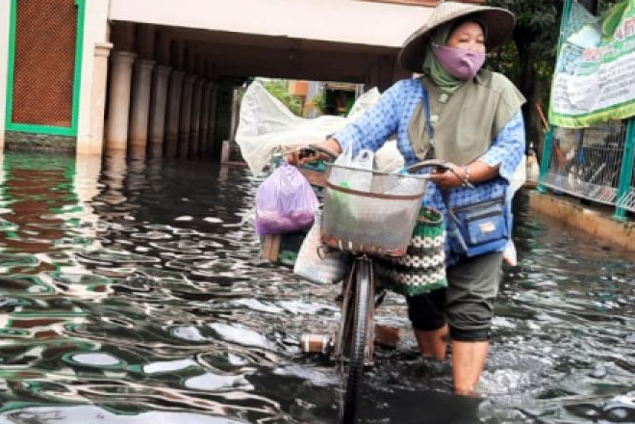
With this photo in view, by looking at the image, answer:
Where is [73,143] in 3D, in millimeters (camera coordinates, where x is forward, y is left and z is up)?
(22243, 4934, 1400)

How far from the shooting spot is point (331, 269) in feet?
16.1

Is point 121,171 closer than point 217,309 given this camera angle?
No

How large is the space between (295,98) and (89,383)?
7043 centimetres

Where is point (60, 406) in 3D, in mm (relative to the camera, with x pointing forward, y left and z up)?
(4272, 1013, -763)

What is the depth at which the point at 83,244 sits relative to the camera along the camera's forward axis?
29.5 ft

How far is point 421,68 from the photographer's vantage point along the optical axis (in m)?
5.25

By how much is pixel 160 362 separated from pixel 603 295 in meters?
4.60

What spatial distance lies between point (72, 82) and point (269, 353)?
697 inches

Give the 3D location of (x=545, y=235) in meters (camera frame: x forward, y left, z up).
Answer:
(13.58, -2.72, -0.29)

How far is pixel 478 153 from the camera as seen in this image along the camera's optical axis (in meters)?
4.93

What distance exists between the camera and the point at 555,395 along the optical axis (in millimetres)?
5184

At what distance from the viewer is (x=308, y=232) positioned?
16.4 feet

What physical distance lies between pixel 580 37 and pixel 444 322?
11051 mm

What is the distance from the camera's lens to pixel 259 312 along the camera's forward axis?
6819 millimetres

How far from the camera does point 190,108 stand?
37973 mm

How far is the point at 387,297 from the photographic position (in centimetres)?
818

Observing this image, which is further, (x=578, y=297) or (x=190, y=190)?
(x=190, y=190)

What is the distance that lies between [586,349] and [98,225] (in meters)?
5.53

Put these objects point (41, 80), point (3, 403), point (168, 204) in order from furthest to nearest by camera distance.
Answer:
1. point (41, 80)
2. point (168, 204)
3. point (3, 403)

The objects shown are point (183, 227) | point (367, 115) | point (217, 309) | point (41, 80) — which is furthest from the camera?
point (41, 80)

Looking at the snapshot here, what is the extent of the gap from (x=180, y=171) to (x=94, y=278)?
13.5 meters

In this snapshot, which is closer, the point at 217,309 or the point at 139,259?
the point at 217,309
